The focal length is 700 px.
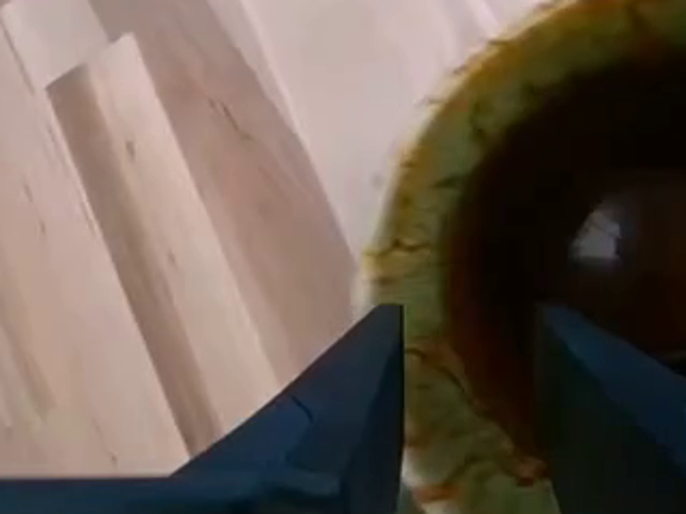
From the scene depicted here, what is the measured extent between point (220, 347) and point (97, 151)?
0.289ft

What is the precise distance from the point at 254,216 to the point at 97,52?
91 mm

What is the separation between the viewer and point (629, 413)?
70 mm

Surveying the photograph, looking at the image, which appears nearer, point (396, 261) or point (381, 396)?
point (381, 396)

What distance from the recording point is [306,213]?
240 mm

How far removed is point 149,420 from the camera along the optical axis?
26.6 cm

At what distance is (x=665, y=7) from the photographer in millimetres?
100

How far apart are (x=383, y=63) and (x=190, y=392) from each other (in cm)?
13.5

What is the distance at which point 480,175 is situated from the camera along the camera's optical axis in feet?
0.417

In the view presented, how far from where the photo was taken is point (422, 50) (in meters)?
0.223

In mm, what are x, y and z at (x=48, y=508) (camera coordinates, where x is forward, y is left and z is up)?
(37, 15, -13)

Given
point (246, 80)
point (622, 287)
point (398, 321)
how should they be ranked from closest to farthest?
point (398, 321), point (622, 287), point (246, 80)

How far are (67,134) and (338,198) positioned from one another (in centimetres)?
11.4

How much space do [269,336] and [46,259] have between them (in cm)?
9.9

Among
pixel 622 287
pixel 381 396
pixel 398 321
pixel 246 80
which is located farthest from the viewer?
pixel 246 80

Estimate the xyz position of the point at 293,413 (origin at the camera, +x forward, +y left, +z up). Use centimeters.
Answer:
(7.1, 0.5, -1.5)

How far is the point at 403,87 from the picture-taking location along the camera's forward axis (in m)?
0.226

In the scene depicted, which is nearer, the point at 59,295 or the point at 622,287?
the point at 622,287

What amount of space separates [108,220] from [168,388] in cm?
6.6

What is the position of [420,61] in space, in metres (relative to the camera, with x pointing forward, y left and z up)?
(0.223, -0.025, 0.064)

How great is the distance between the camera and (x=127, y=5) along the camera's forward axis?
0.263 meters

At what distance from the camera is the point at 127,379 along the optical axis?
0.882ft

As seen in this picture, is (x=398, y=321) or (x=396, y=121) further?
(x=396, y=121)
